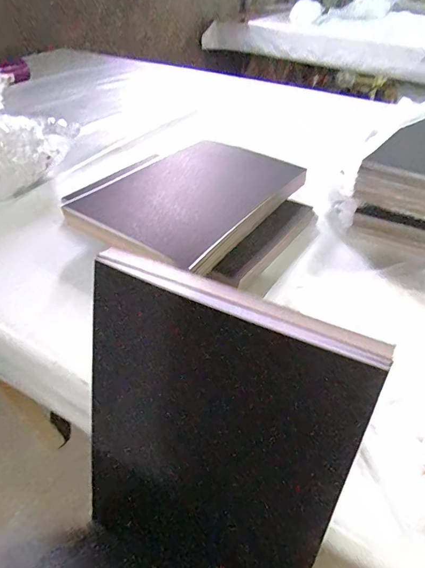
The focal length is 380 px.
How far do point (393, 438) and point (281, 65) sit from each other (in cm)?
248.8

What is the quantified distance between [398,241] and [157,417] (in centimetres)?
48.3

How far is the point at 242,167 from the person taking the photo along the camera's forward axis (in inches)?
27.60

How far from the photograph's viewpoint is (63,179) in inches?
31.20

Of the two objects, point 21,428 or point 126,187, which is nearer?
point 126,187

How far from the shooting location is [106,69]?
4.221 ft

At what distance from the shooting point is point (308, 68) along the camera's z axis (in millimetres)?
2396

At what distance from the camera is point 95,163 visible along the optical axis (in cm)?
85.6

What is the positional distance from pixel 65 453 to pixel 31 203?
2.703 ft

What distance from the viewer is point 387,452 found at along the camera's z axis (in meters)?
0.372

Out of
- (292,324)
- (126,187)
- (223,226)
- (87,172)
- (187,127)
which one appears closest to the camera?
(292,324)

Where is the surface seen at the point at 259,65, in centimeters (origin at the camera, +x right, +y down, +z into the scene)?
(30.3, -140.4, 242.5)

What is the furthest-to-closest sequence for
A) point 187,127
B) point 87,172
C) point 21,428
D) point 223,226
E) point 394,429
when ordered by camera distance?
1. point 21,428
2. point 187,127
3. point 87,172
4. point 223,226
5. point 394,429

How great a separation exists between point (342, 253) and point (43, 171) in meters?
0.574

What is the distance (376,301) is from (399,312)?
34 millimetres

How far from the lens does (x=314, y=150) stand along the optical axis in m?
1.114

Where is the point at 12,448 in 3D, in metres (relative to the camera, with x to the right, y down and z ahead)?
(-0.603, 0.495, 1.141)

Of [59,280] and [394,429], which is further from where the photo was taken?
[59,280]

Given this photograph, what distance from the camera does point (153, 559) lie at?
0.345 meters

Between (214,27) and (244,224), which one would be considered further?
(214,27)

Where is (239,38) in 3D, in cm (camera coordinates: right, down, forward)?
(17.0, -152.2, 234.2)

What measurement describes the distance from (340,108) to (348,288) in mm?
731

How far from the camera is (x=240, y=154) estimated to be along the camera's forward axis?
29.57 inches
